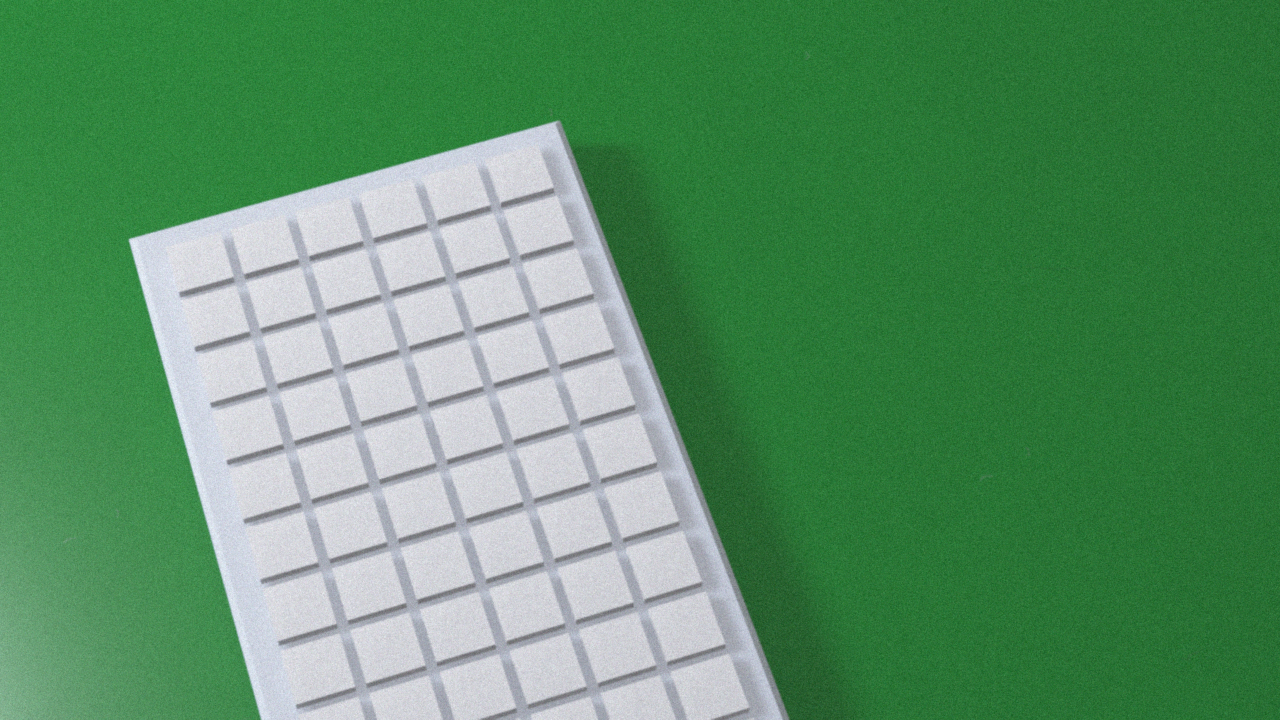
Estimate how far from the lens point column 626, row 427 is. About 753 millimetres.
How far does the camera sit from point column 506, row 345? Approximately 767 millimetres.
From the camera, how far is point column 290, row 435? Point column 290, row 435 sits about 757 millimetres away.
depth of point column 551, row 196 Roughly 796 millimetres from the viewpoint.
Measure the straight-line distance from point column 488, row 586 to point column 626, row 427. Around 59 millimetres, point to point.
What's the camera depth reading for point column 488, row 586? That's 732 millimetres.
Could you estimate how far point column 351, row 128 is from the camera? 826 millimetres, roughly.
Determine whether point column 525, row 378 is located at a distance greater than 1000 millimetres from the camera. No.
